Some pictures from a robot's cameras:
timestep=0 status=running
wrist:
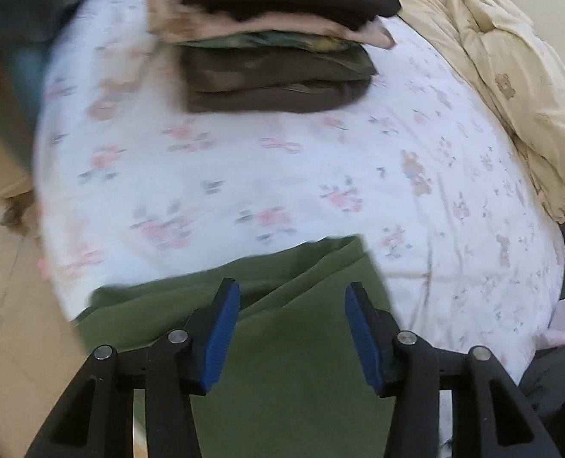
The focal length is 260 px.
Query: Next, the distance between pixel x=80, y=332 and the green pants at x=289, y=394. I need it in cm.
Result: roughly 15.6cm
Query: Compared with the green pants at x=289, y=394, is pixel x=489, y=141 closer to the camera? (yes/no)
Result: no
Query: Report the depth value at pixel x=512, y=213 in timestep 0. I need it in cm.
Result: roughly 40.0cm
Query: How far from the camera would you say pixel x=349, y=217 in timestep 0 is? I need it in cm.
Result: roughly 28.6cm
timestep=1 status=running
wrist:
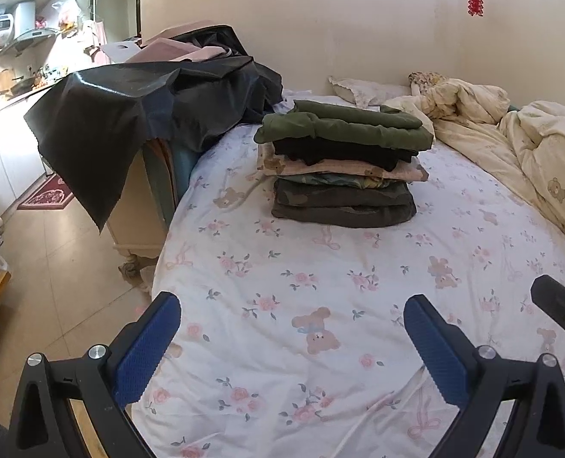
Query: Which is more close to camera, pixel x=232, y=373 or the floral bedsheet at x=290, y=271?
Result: pixel x=232, y=373
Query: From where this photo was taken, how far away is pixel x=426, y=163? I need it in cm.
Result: roughly 68.0cm
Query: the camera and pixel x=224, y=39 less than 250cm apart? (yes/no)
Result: yes
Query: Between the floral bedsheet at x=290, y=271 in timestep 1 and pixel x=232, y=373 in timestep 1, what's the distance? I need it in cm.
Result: roughly 17.5cm
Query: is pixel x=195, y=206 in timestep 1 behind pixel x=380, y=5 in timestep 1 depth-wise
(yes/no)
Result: no
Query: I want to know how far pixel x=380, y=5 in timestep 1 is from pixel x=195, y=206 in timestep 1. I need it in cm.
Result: roughly 163.7cm
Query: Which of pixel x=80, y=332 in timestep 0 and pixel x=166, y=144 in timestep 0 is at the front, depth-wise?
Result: pixel x=80, y=332 in timestep 0
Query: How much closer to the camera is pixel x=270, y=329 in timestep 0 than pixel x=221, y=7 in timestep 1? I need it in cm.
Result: 93.0cm
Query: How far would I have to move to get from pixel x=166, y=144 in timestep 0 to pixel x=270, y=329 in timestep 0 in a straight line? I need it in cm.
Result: roughly 20.5cm
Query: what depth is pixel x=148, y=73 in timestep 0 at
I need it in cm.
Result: roughly 24.9cm
